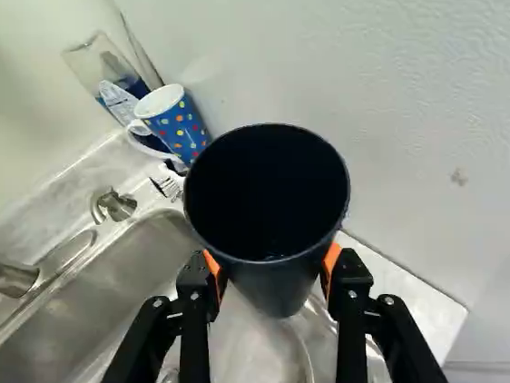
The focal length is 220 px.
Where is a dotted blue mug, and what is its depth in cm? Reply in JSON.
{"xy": [167, 111], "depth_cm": 32.6}
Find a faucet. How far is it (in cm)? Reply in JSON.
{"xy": [121, 206], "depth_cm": 41.0}
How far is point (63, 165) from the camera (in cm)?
40.3
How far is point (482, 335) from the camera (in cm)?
23.7
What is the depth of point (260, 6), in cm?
15.0
